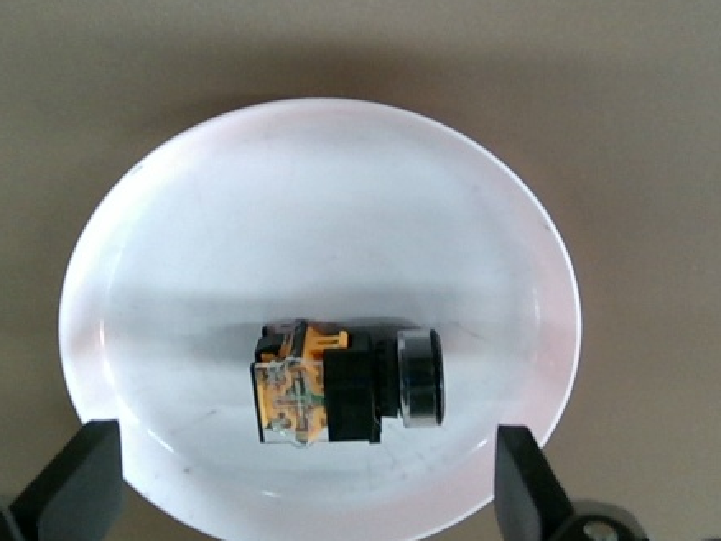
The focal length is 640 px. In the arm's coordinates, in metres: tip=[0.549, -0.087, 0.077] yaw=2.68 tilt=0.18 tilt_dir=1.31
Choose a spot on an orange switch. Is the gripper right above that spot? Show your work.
Orange switch: pixel (339, 383)
Going straight down, the gripper lands at: (317, 303)
Offset right in the image ≈ 0.008 m
Offset up in the image ≈ -0.016 m
Image right, in the arm's axes = (cos(yaw), sin(yaw)) = (cos(2.68), sin(2.68)) = (-0.895, 0.445)
Image up, in the arm's axes = (-sin(yaw), cos(yaw)) = (-0.445, -0.895)
Move = offset right × image right + offset up × image up = 0.008 × (-0.895, 0.445) + (-0.016) × (-0.445, -0.895) = (0.000, 0.018) m
Target = tip + move = (0.549, -0.087) + (0.000, 0.018) = (0.549, -0.069) m
Length of the move = √(0.000² + 0.018²) = 0.018 m
Lined up (within 0.02 m)? 0.018 < 0.02, so yes
